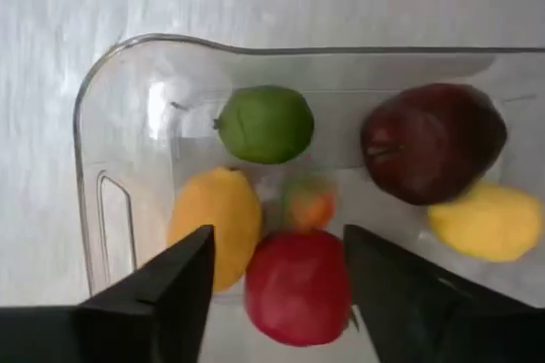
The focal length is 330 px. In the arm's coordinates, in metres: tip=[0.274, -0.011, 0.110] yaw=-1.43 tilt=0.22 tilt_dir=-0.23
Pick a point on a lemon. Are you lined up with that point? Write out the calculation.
Lemon: pixel (486, 220)
Spot straight below the gripper: (255, 196)
Error right in the picture ≈ 0.138 m
Error up in the picture ≈ -0.016 m
Picture right, in the arm's axes = (cos(yaw), sin(yaw)) = (cos(-1.43), sin(-1.43)) = (0.140, -0.990)
Picture up, in the arm's axes = (-sin(yaw), cos(yaw)) = (0.990, 0.140)
Move = error right × picture right + error up × picture up = 0.138 × (0.140, -0.990) + (-0.016) × (0.990, 0.140) = (0.003, -0.139) m
Goal = tip + move = (0.274, -0.011) + (0.003, -0.139) = (0.277, -0.150) m
Length of the move = √(0.003² + (-0.139)²) = 0.139 m
Lined up (within 0.02 m)? 0.139 ≥ 0.02, so no
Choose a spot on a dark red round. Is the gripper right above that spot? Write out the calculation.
Dark red round: pixel (432, 141)
Spot straight below the gripper: (255, 196)
Error right in the picture ≈ 0.089 m
Error up in the picture ≈ 0.032 m
Picture right, in the arm's axes = (cos(yaw), sin(yaw)) = (cos(-1.43), sin(-1.43)) = (0.140, -0.990)
Picture up, in the arm's axes = (-sin(yaw), cos(yaw)) = (0.990, 0.140)
Move = error right × picture right + error up × picture up = 0.089 × (0.140, -0.990) + 0.032 × (0.990, 0.140) = (0.044, -0.084) m
Goal = tip + move = (0.274, -0.011) + (0.044, -0.084) = (0.318, -0.095) m
Length of the move = √(0.044² + (-0.084)²) = 0.095 m
Lined up (within 0.02 m)? 0.095 ≥ 0.02, so no
